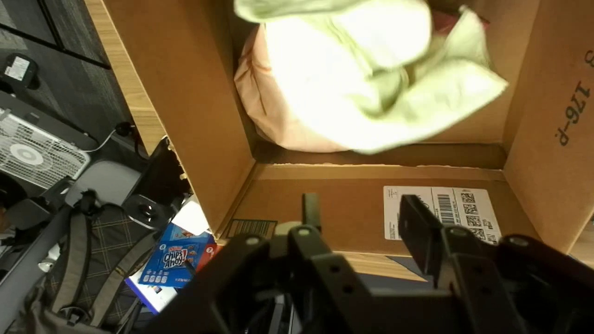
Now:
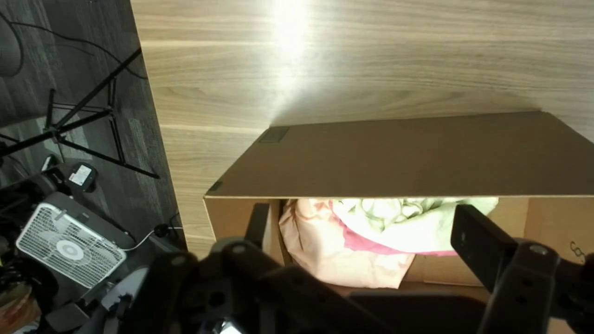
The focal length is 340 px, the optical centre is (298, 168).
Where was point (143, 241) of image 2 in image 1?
[106, 141]
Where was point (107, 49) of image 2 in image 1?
out of view
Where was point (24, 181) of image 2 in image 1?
out of view
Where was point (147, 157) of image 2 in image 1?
[91, 44]
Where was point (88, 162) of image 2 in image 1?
[23, 53]
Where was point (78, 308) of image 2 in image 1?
[35, 203]
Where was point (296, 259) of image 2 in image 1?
[258, 124]
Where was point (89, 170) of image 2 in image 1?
[26, 62]
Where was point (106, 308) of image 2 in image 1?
[71, 205]
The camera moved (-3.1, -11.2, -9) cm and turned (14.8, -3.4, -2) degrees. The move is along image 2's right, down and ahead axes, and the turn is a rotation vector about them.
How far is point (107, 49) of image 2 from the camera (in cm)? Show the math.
Match in image 1: out of view, so can't triangulate
Depth by eye ~ 150.6 cm
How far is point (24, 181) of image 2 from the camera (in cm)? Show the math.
Match in image 1: out of view, so can't triangulate
Depth by eye ~ 180.0 cm
